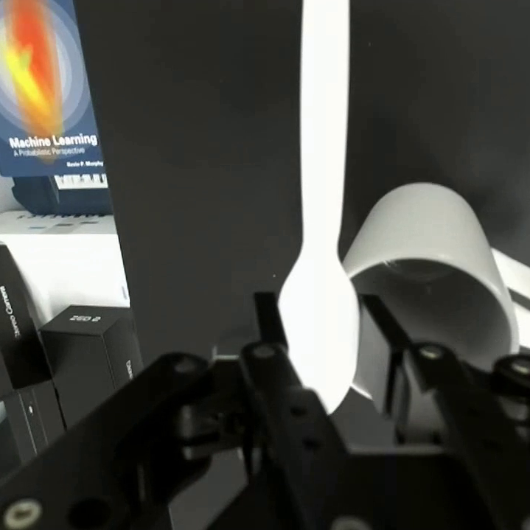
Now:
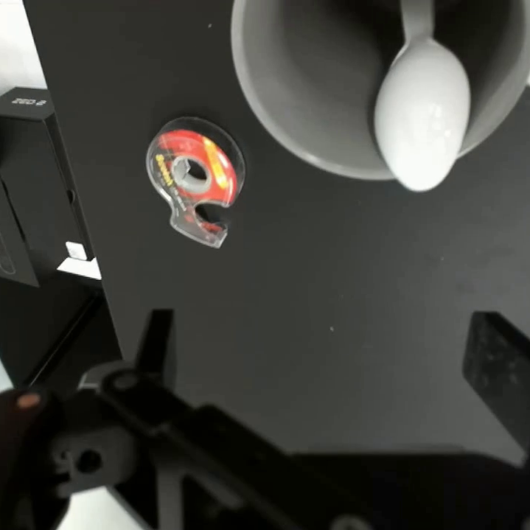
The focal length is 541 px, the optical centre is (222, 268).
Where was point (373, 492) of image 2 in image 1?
on the gripper
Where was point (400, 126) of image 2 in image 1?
hidden
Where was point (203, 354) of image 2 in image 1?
out of view
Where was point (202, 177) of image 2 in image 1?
hidden
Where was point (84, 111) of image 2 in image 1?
[163, 337]
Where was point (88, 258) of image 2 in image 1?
hidden
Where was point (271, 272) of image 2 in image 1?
hidden
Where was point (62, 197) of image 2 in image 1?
hidden
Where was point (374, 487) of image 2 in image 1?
on the gripper
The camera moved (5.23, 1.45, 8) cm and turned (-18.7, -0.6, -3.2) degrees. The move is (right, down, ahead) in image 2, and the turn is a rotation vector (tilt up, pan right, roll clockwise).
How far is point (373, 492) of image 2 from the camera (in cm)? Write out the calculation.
Match in image 1: it moves with the camera, so can't triangulate
Depth ≈ 8.5 cm
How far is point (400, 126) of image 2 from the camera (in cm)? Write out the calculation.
Match in image 1: hidden, so can't triangulate
Depth ≈ 16.6 cm
